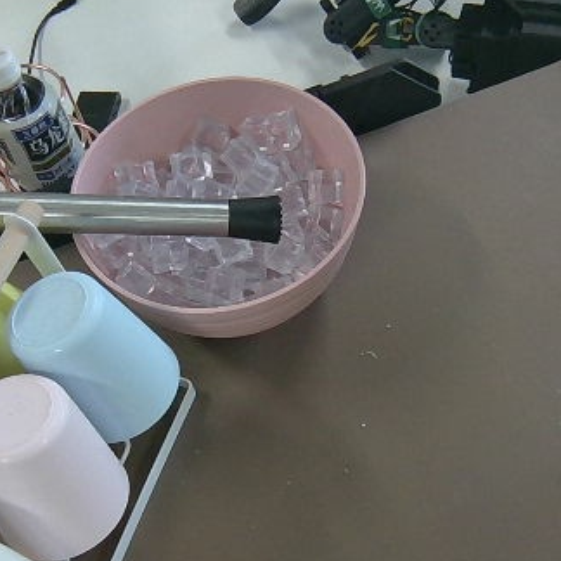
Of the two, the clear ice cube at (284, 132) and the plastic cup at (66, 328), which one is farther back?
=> the clear ice cube
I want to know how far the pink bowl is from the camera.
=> 0.580 metres
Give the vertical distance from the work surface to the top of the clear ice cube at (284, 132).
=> 0.076 metres
